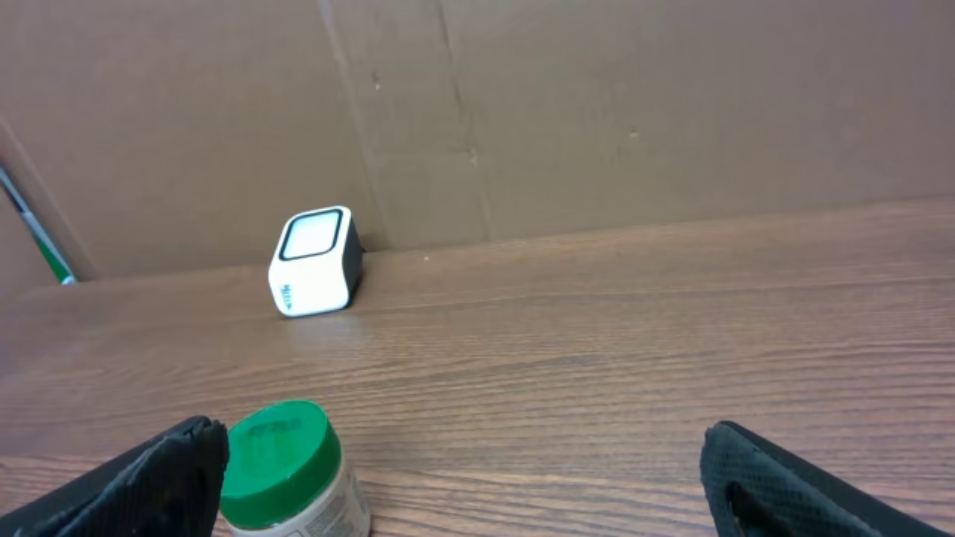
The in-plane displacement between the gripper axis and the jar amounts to 8.8 cm to the left and 12.9 cm down.
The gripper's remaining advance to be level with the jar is 9.5 cm.
